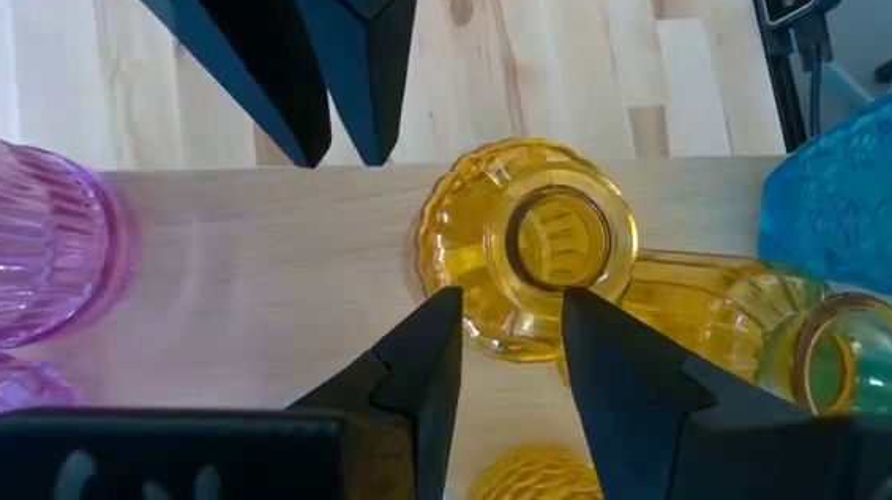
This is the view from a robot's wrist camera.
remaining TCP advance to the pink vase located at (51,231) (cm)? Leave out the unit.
3.0

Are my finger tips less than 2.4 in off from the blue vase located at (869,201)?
No.

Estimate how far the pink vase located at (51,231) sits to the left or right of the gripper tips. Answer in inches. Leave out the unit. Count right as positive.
-4.9

